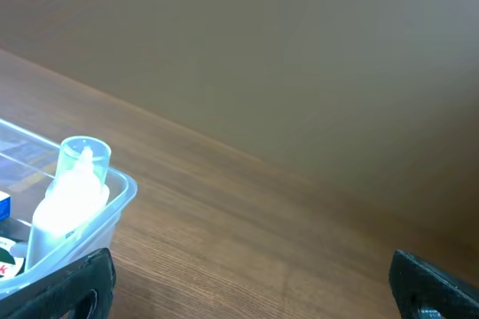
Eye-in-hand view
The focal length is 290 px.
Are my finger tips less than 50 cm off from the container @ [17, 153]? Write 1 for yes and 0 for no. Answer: 1
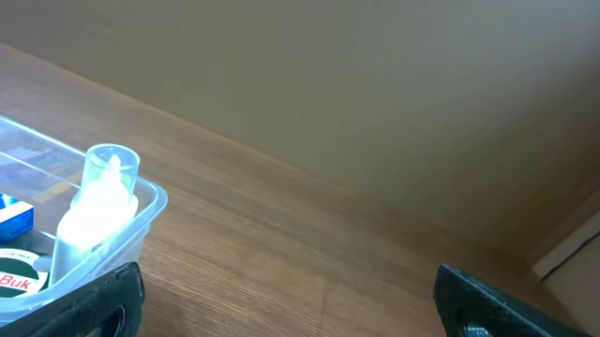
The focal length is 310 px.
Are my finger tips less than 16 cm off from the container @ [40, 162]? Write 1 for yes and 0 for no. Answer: 0
